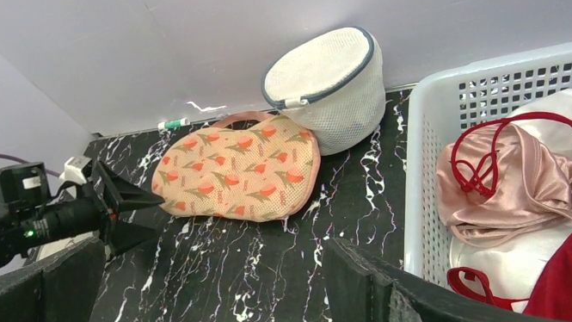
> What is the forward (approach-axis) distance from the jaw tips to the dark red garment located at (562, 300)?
0.040 m
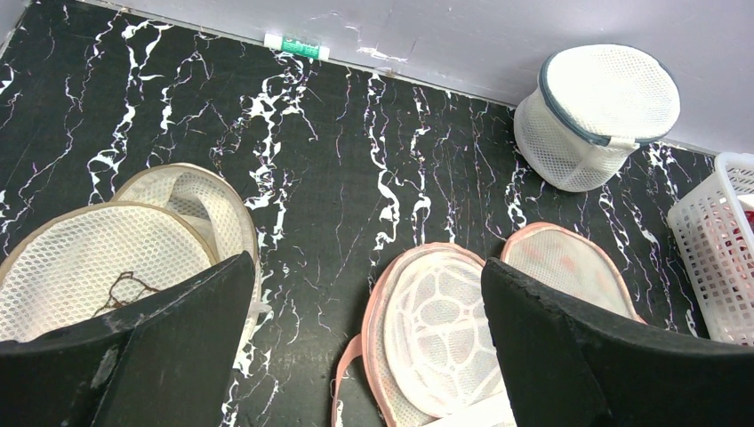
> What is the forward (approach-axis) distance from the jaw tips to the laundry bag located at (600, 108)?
0.285 m
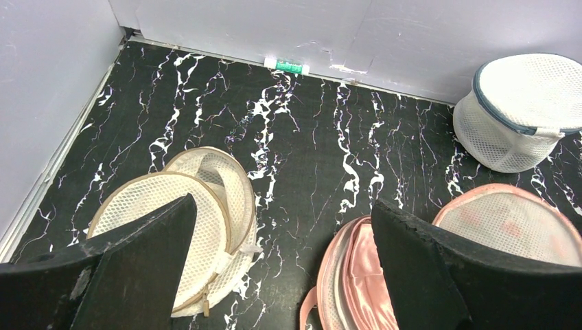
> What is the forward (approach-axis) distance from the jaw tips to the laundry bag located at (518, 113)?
0.230 m
